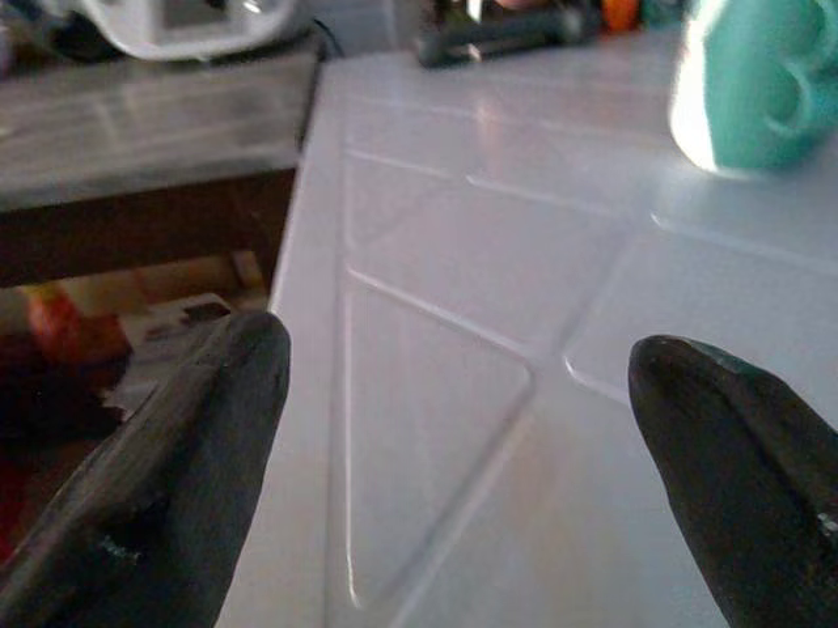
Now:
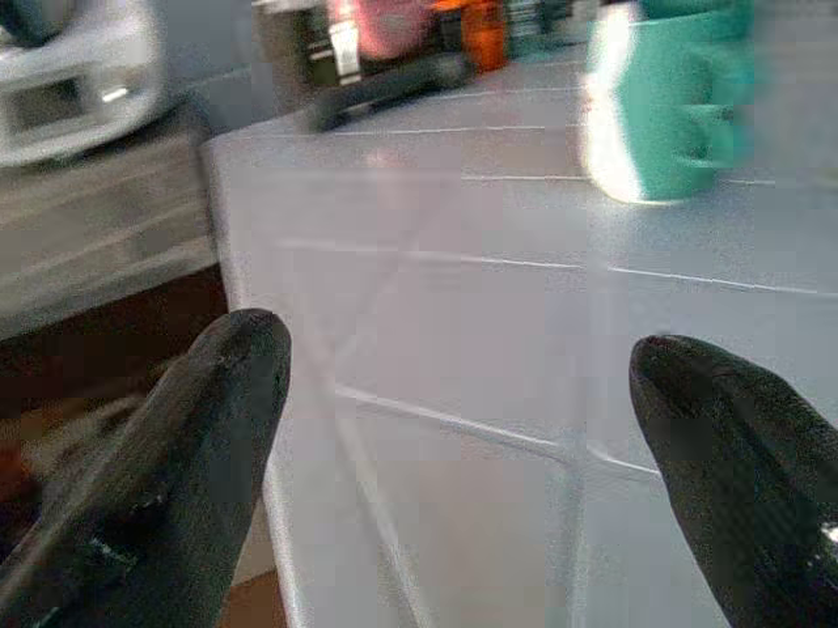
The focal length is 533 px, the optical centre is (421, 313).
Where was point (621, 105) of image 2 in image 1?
[712, 53]
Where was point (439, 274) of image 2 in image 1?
[485, 199]
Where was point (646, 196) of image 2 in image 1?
[721, 160]
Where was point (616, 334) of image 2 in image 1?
[632, 276]
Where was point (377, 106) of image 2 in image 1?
[494, 53]
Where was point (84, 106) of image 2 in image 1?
[229, 15]
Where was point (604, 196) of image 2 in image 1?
[681, 159]
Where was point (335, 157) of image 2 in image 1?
[434, 91]
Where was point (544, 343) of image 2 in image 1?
[557, 271]
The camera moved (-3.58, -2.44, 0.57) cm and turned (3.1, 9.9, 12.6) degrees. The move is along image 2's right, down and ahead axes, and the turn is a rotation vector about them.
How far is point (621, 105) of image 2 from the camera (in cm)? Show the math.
In image 1: (712, 53)
Lens distortion: small
Corrected for the turn = (712, 53) rotated by (-3.1, -9.9, -12.6) degrees = (544, 61)
Shift in x = 544 - 621 = -77 px
Pixels from centre = 544 - 421 = 123 px
Depth = (focal length * move right - pixels from centre * move ahead) / shift = (533 * (-3.58) - 123 * 0.57) / (-77) = (-1908.14 - 70.11) / (-77) = -1978.25 / (-77) = 25.7 cm
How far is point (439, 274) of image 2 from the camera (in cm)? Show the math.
In image 1: (485, 199)
Lens distortion: small
Corrected for the turn = (485, 199) rotated by (-3.1, -9.9, -12.6) degrees = (370, 228)
Shift in x = 370 - 439 = -69 px
Pixels from centre = 370 - 421 = -51 px
Depth = (focal length * move right - pixels from centre * move ahead) / shift = (533 * (-3.58) - (-51) * 0.57) / (-69) = (-1908.14 - (-29.07)) / (-69) = -1879.07 / (-69) = 27.2 cm
